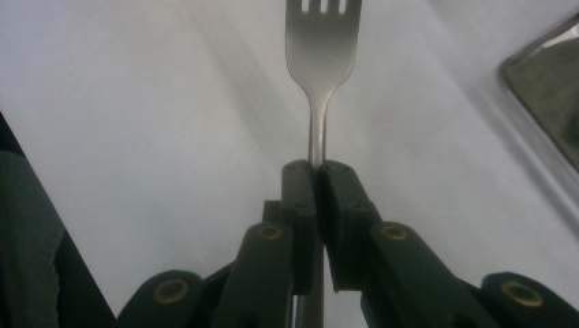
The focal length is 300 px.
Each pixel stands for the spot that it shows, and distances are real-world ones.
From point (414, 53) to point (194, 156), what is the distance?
135 mm

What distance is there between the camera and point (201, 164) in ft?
0.51

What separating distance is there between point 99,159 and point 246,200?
0.259ft

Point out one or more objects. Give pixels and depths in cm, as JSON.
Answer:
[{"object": "fork", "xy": [322, 41], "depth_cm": 9.7}]

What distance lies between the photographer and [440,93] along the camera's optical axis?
0.17 meters

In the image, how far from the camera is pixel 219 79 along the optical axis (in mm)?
161

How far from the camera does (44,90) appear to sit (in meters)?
0.15

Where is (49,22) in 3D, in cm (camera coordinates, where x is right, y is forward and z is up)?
(-13.0, 16.0, 7.7)

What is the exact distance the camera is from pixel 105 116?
0.15m

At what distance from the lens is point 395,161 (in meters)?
0.16

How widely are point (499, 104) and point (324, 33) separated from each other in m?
0.13

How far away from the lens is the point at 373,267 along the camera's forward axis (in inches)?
2.51

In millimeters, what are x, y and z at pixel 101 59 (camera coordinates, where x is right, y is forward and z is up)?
(-101, 159, 56)

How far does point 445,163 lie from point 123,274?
0.580 feet

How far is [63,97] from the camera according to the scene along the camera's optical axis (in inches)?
6.11
